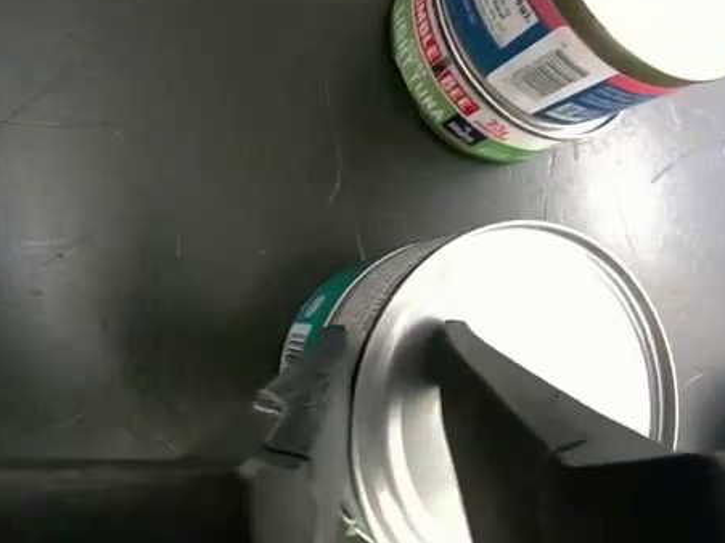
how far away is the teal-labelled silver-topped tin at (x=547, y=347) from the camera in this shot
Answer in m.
approximately 0.124 m

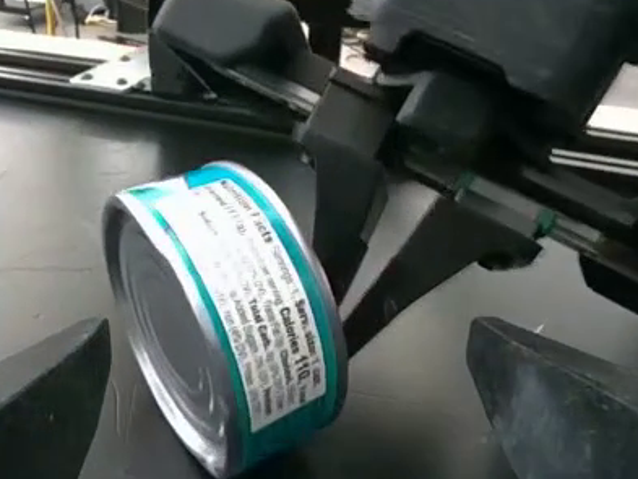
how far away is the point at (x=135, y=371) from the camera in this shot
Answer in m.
approximately 0.181 m

